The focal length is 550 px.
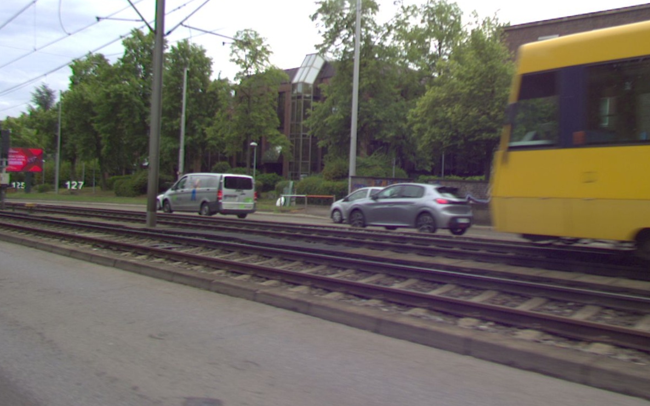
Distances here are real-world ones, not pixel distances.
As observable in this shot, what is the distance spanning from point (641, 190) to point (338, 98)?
93.5 ft

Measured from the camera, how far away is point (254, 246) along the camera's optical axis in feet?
40.5

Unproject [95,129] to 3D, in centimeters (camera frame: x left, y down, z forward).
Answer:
(2146, -686, 5425)

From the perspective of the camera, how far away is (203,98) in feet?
159

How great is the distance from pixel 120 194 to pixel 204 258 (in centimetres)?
4676

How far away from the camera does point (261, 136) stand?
4337 centimetres

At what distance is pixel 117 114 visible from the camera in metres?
55.1

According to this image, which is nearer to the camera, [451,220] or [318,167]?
[451,220]

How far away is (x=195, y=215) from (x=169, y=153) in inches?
1008

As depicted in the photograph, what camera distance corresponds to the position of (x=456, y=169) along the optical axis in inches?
1830

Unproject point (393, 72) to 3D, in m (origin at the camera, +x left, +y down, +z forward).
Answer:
(-4.79, -8.93, 37.72)

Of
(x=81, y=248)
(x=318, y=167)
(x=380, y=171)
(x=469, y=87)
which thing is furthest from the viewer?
(x=318, y=167)

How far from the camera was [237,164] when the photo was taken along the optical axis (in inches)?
2189

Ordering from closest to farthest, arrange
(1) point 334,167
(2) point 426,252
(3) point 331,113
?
(2) point 426,252
(3) point 331,113
(1) point 334,167

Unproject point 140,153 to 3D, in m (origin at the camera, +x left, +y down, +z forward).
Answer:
(17.22, -4.62, 53.81)

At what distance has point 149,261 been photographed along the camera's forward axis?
1067 cm

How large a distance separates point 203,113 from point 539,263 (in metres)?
43.4

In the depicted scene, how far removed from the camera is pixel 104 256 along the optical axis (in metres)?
11.9

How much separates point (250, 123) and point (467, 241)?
31.3 meters

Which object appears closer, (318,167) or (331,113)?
(331,113)

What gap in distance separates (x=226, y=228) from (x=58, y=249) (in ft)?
21.3

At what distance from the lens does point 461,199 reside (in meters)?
13.8
